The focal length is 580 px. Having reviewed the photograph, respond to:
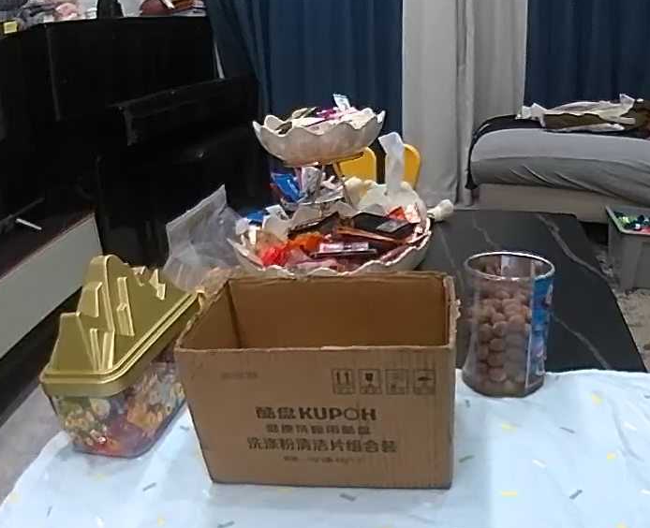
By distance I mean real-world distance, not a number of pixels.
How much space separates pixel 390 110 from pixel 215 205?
2.000m

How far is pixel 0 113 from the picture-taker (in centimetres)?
175.2

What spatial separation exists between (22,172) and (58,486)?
1684 mm

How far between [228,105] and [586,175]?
1.611 m

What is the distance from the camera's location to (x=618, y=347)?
2.229 ft

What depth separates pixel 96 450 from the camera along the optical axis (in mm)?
595

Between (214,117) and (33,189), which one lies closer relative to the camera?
(33,189)

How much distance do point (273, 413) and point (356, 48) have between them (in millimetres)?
2526

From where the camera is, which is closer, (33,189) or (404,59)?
(33,189)

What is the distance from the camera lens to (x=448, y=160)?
2.782 meters

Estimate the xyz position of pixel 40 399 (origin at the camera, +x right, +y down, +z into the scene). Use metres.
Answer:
(-0.876, 0.344, 1.573)

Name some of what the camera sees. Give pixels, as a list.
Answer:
- clear jar (505, 323)

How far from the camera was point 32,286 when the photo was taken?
1611 millimetres

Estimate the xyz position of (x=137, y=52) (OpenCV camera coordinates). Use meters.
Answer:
(-0.849, -0.960, 2.354)

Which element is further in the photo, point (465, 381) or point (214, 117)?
point (214, 117)

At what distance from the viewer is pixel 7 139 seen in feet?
5.930

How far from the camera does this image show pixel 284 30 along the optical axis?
276.2 centimetres

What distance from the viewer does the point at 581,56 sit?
2.541m
